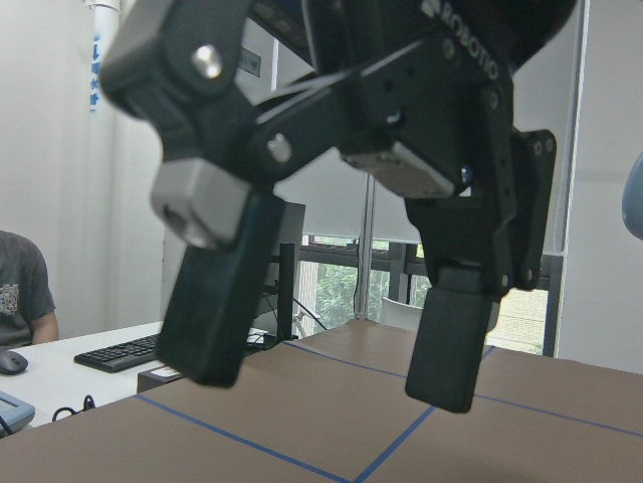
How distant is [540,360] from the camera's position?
43.69 inches

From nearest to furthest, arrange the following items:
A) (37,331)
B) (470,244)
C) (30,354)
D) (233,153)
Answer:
(233,153), (470,244), (30,354), (37,331)

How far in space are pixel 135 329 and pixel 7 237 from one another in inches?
20.56

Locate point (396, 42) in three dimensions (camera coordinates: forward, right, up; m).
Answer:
(0.108, 0.017, 0.046)

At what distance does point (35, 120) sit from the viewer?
2397mm

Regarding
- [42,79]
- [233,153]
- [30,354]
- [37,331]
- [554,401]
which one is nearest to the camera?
[233,153]

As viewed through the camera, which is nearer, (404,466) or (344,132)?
(344,132)

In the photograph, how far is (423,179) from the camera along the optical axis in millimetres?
132

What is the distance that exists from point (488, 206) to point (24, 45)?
2834 millimetres

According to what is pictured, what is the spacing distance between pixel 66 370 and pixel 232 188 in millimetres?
1228

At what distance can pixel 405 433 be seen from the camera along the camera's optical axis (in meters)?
0.68

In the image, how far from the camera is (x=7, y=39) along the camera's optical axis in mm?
2253

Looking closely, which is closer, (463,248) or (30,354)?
(463,248)

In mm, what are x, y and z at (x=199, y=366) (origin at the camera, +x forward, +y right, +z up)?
(91, -24, -24)

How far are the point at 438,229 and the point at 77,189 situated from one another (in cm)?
275.2

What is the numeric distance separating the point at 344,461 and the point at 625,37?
2.31 m

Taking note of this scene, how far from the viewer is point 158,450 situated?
1.921 feet

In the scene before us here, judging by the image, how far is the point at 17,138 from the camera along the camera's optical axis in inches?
91.90

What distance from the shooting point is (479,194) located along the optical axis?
0.476 ft

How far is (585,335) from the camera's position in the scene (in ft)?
7.01

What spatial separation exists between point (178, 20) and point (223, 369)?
6.4 cm

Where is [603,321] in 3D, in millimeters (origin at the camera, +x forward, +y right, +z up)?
(2100, 1272, -352)

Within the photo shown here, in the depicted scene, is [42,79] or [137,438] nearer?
[137,438]
